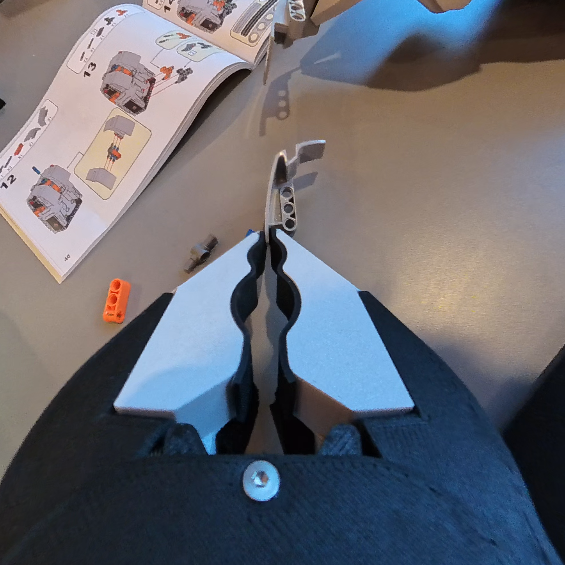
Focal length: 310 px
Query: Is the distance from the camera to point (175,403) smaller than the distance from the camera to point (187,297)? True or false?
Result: true
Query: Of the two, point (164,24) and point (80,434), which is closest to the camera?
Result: point (80,434)
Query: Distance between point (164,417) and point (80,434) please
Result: 0.6in
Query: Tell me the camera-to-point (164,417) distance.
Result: 2.6in
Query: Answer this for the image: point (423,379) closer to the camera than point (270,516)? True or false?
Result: false
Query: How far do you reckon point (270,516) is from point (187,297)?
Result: 2.4in
